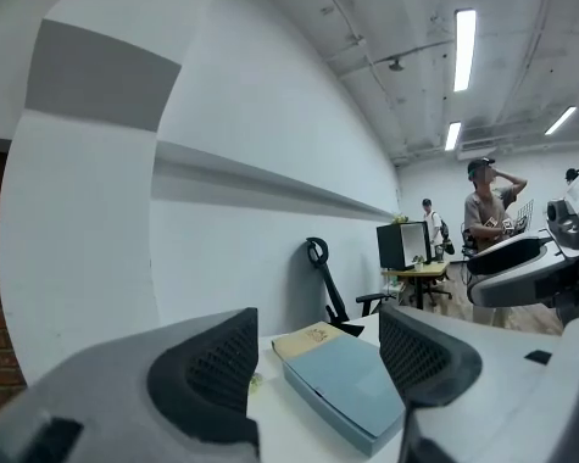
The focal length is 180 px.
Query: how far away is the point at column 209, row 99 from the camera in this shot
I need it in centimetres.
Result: About 60.3 centimetres.
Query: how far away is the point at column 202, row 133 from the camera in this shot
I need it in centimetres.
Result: About 59.1 centimetres.
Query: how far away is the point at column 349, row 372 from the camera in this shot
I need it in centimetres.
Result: About 37.6 centimetres.
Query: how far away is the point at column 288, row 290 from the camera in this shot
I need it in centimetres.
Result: About 110.6 centimetres.
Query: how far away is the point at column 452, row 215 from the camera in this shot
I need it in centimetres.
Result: About 370.5 centimetres.
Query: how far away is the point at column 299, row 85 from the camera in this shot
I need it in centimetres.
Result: About 112.8 centimetres.
